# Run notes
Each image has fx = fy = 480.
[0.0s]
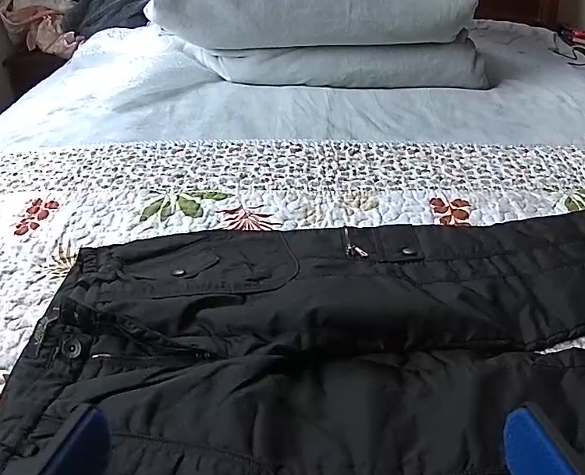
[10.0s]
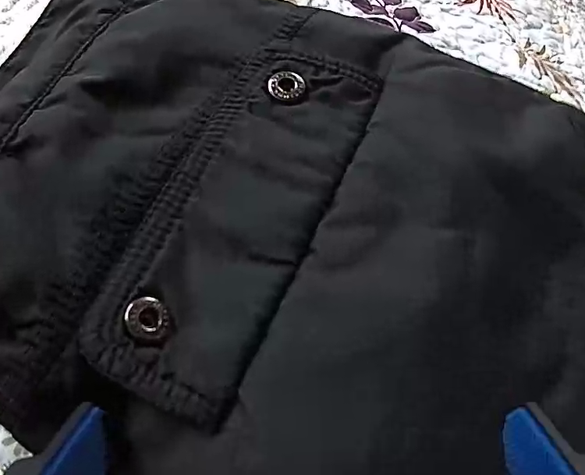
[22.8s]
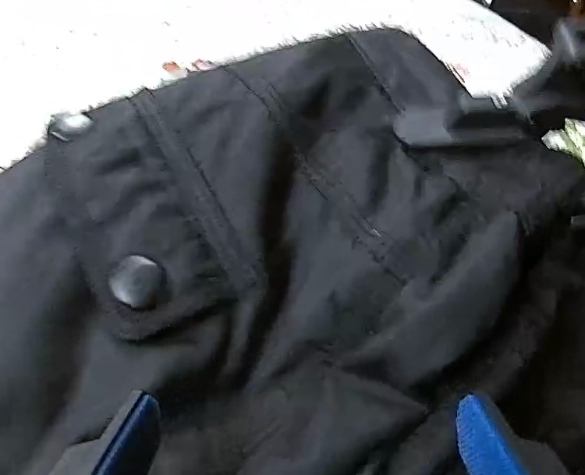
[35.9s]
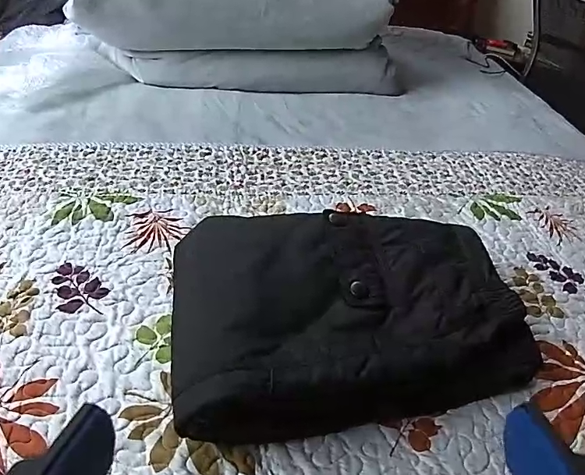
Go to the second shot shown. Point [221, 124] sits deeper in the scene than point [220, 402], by 3 cm.
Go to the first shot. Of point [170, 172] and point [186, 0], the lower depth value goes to point [170, 172].
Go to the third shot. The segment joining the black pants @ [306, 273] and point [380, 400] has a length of 5 cm.
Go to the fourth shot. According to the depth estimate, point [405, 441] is 38 cm from the camera.
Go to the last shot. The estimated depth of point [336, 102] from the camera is 106 cm.
